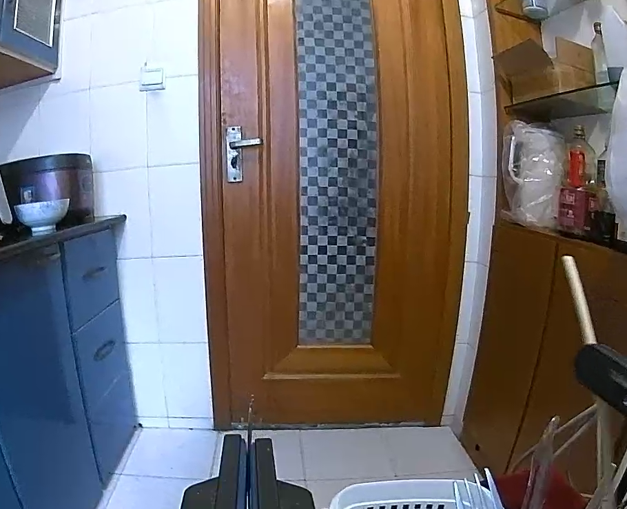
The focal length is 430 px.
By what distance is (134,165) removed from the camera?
4.165 feet

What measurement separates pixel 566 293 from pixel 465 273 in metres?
0.546

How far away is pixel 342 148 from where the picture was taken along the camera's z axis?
1.342 metres

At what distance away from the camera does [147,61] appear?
4.003 ft

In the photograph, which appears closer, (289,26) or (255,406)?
(289,26)

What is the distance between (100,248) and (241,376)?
2.136ft

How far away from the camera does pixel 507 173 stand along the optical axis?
3.907 feet

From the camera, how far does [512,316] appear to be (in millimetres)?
1133

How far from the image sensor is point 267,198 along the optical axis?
1335mm

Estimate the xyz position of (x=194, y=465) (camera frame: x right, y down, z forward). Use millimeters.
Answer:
(-381, 681, 1217)

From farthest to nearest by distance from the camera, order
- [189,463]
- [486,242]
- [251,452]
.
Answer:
[486,242] > [189,463] > [251,452]

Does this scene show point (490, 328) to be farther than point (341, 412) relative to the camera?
No

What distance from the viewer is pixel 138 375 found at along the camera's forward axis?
1.374 meters

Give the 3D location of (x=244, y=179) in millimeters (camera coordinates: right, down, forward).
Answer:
(-209, -241, 1317)

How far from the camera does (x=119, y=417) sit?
1208 millimetres

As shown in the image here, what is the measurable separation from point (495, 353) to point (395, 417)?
1.593ft

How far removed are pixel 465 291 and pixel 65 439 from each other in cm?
132.7
